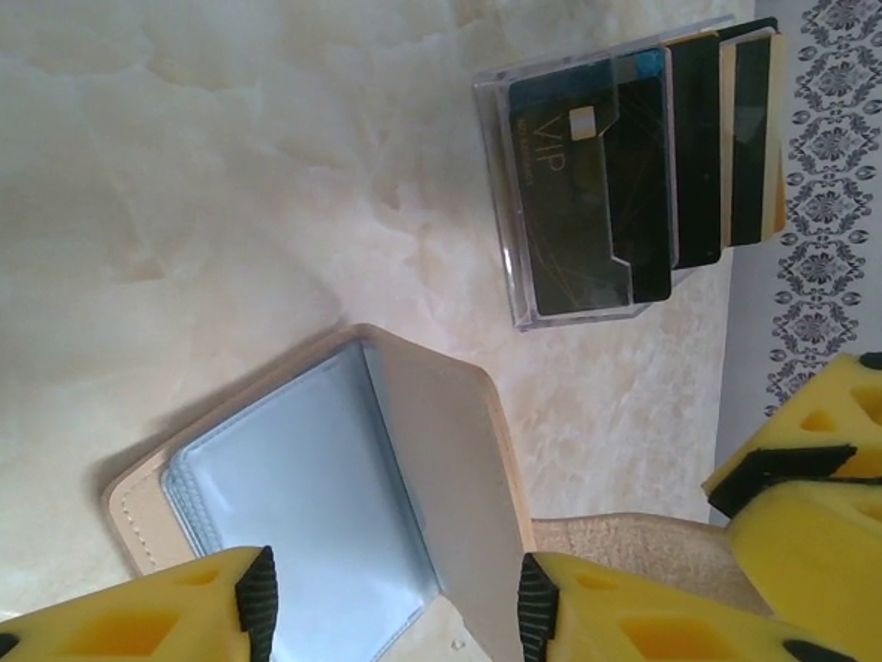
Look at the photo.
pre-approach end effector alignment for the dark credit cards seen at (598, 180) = Right 7.6 centimeters and up 3.7 centimeters.
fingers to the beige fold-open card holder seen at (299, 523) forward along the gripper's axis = 6.5 centimeters.
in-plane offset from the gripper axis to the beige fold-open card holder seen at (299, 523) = Left 2.9 centimeters and down 4.6 centimeters.
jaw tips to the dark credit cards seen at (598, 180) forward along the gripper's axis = 16.2 centimeters.
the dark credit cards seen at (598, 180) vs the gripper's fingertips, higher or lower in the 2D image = Higher.
